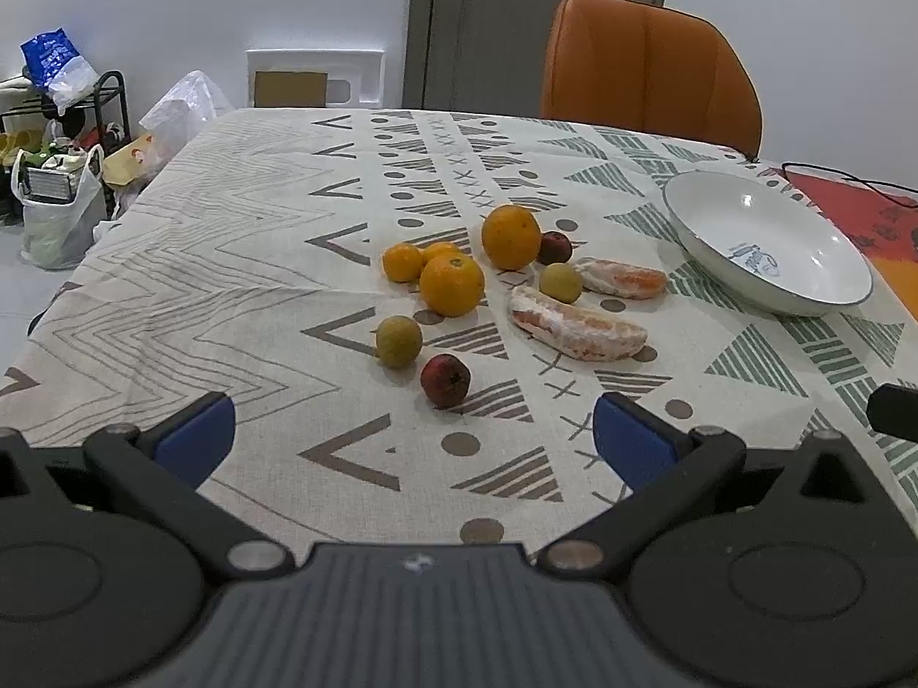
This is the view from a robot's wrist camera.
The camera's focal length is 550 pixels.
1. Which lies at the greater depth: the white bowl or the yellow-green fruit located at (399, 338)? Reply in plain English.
The white bowl is the farther one.
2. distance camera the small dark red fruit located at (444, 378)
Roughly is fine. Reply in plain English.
26 centimetres, roughly.
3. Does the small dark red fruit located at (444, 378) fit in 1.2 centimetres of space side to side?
Nope
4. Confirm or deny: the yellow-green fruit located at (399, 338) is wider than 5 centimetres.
Nope
